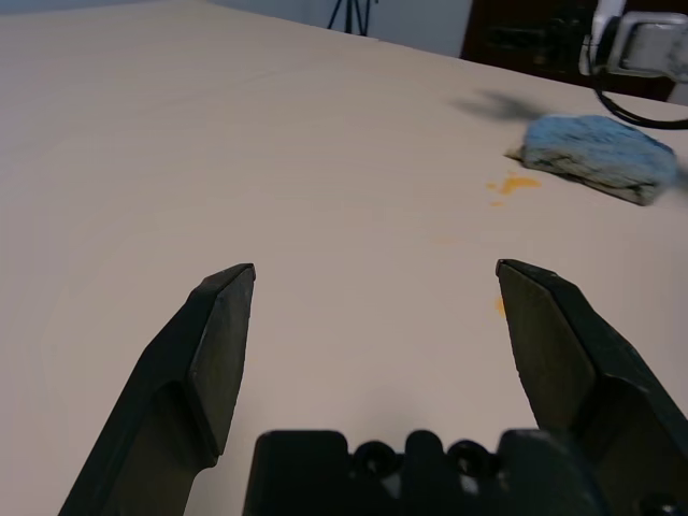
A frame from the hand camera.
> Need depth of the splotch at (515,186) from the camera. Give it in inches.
The depth is 16.0 in.
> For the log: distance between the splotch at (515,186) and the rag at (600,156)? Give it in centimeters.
~9.7 cm
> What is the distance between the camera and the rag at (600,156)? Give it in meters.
Estimated at 0.418 m.
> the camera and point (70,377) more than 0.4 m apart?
no
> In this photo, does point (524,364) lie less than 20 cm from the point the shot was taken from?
yes
